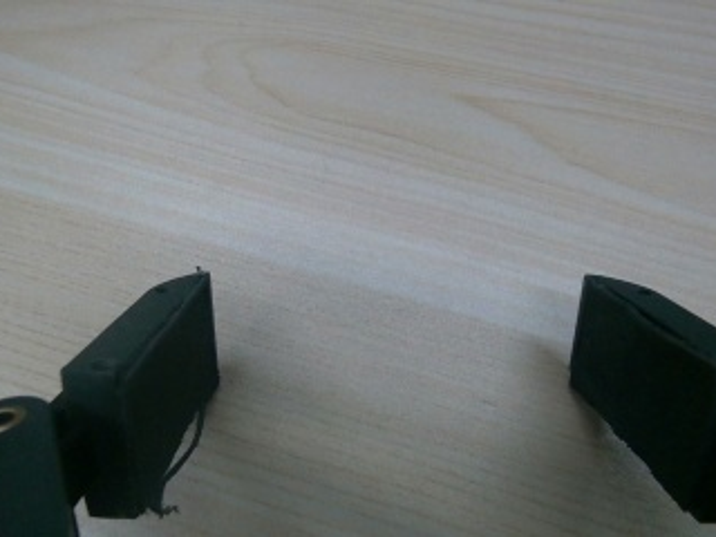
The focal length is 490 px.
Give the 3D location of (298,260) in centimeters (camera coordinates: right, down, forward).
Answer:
(-1.5, -0.2, 11.9)

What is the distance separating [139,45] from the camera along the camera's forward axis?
15.7cm

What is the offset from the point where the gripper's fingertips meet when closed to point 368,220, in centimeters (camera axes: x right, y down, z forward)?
(-0.5, -1.9, 1.2)

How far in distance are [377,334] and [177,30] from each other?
12.5cm

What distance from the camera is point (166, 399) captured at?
0.067 meters

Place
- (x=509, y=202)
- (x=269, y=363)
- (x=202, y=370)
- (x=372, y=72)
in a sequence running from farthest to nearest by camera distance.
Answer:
(x=372, y=72), (x=509, y=202), (x=269, y=363), (x=202, y=370)

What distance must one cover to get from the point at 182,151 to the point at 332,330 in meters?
0.069

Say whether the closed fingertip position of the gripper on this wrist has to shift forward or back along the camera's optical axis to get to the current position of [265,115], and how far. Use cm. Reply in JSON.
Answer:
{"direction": "forward", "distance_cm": 3.0}

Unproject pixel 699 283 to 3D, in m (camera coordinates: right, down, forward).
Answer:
(0.082, 0.004, 0.117)

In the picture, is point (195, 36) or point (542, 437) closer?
point (542, 437)

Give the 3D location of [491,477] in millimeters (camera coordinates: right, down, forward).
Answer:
(26, 41, 95)

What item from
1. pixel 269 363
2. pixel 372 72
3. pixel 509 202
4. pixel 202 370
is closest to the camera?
pixel 202 370

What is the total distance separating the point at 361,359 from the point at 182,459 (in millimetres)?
41

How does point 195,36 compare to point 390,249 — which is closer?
point 390,249

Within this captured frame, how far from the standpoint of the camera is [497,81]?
15.0cm

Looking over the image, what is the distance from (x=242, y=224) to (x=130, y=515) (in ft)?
0.250

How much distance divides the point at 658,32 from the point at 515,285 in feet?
0.375

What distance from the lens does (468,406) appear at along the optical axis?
0.335 feet

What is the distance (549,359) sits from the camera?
0.108m

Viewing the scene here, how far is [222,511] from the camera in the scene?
0.092 m

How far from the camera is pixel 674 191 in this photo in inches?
5.14

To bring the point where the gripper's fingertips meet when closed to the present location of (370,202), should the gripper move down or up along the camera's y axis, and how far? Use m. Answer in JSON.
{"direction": "up", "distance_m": 0.024}

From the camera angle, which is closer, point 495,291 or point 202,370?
point 202,370

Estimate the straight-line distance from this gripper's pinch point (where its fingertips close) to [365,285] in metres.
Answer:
0.007

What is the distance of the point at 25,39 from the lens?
0.519 feet

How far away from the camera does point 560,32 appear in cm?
16.3

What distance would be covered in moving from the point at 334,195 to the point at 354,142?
0.020 metres
